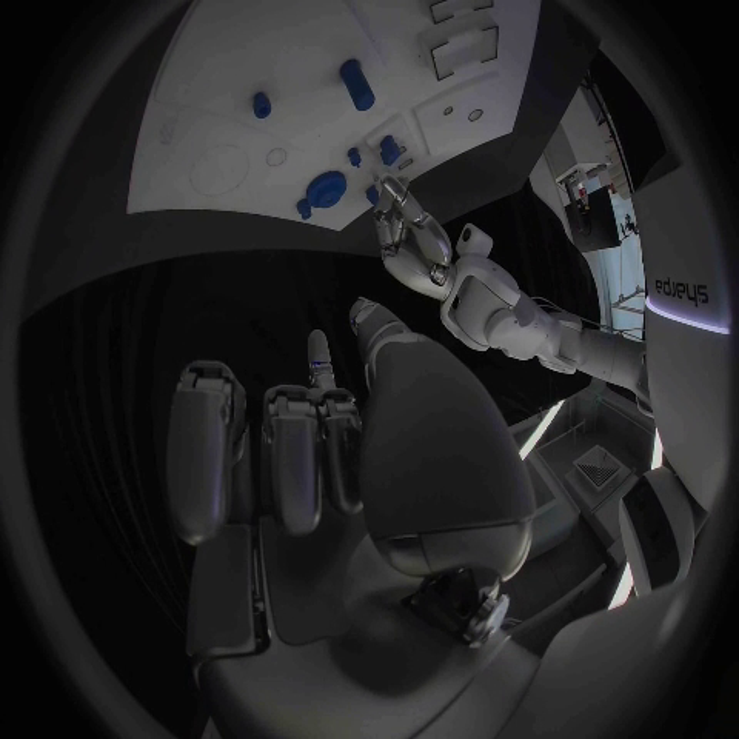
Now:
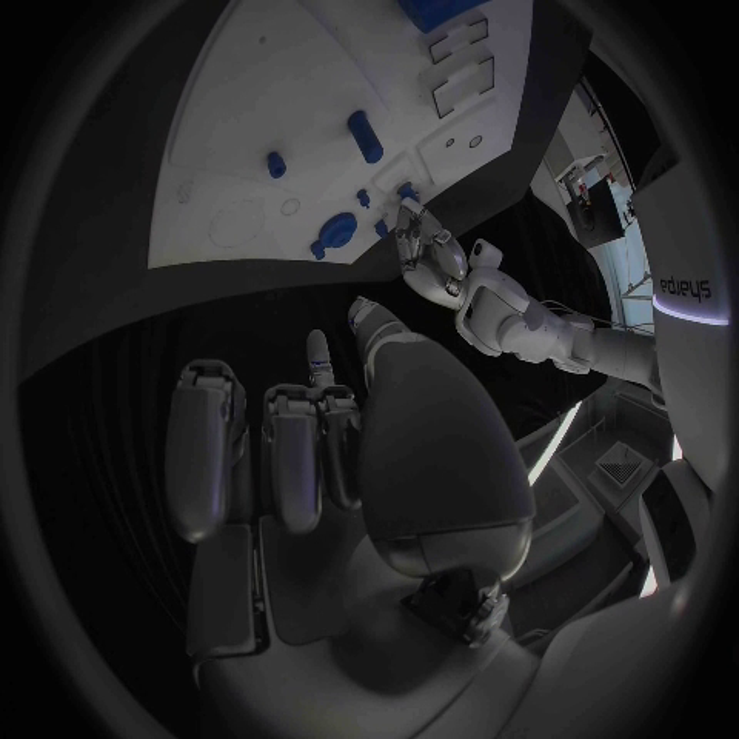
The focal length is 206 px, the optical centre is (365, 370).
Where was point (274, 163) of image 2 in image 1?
[260, 104]
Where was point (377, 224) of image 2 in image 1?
[369, 189]
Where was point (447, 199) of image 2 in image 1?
[442, 175]
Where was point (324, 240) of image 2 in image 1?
[311, 199]
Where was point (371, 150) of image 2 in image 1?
[364, 96]
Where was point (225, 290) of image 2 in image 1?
[206, 244]
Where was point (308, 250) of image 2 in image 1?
[294, 208]
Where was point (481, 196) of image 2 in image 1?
[478, 177]
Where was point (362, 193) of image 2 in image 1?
[353, 151]
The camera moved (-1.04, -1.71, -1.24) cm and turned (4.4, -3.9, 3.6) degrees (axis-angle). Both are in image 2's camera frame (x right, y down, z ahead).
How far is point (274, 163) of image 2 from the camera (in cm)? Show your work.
Match in image 1: (260, 104)
Lens distortion: too large to triangulate
Depth ≈ 11.8 cm
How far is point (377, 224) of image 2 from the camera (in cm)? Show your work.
Match in image 1: (369, 189)
Lens distortion: too large to triangulate
Depth ≈ 34.0 cm
